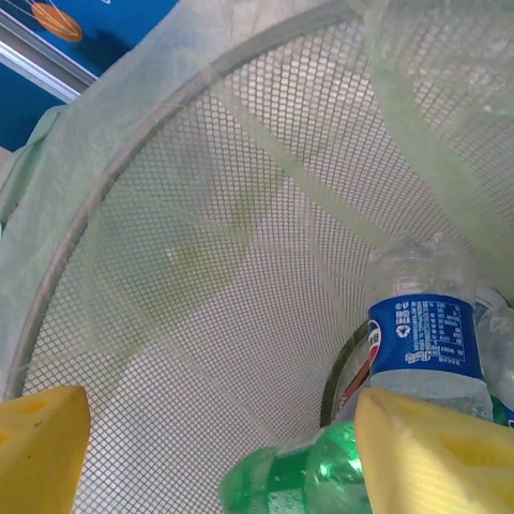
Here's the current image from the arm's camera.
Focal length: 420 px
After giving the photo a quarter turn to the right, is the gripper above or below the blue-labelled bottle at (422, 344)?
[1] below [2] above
[2]
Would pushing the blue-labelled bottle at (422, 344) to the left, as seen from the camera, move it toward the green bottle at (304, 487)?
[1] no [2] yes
[2]
